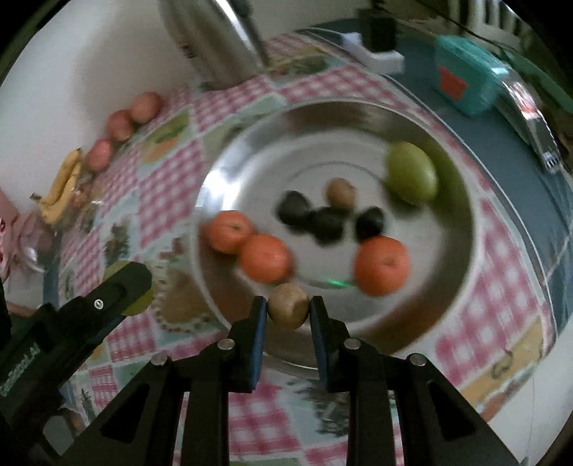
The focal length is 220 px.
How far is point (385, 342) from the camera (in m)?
0.122
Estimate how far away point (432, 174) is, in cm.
12.7
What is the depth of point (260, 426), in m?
0.137
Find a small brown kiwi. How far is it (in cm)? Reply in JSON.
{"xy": [287, 301], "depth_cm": 11.2}
